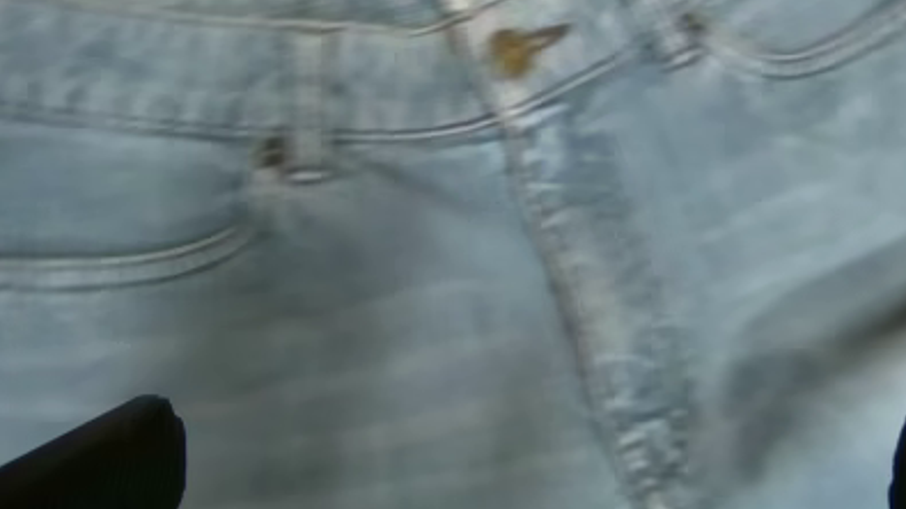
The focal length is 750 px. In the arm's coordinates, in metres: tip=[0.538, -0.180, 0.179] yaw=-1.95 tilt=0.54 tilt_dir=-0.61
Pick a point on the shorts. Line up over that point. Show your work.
Shorts: pixel (491, 239)
Going straight down, the gripper lands at: (472, 301)
Error right in the picture ≈ 0.006 m
Error up in the picture ≈ 0.022 m
Picture right, in the arm's axes = (cos(yaw), sin(yaw)) = (cos(-1.95), sin(-1.95)) = (-0.370, -0.929)
Picture up, in the arm's axes = (-sin(yaw), cos(yaw)) = (0.929, -0.370)
Move = error right · picture right + error up · picture up = 0.006 · (-0.370, -0.929) + 0.022 · (0.929, -0.370) = (0.018, -0.014) m
Goal = tip + move = (0.538, -0.180) + (0.018, -0.014) = (0.556, -0.194) m
Distance to move = √(0.018² + (-0.014)²) = 0.023 m
Lined up to begin with (within 0.02 m)? 0.023 ≥ 0.02, so no
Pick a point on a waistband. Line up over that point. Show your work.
Waistband: pixel (262, 49)
Going straight down, the gripper lands at: (472, 301)
Error right in the picture ≈ -0.078 m
Error up in the picture ≈ 0.091 m
Picture right, in the arm's axes = (cos(yaw), sin(yaw)) = (cos(-1.95), sin(-1.95)) = (-0.370, -0.929)
Picture up, in the arm's axes = (-sin(yaw), cos(yaw)) = (0.929, -0.370)
Move = error right · picture right + error up · picture up = -0.078 · (-0.370, -0.929) + 0.091 · (0.929, -0.370) = (0.113, 0.039) m
Goal = tip + move = (0.538, -0.180) + (0.113, 0.039) = (0.651, -0.141) m
Distance to move = √(0.113² + 0.039²) = 0.120 m
Lined up to begin with (within 0.02 m)? 0.120 ≥ 0.02, so no
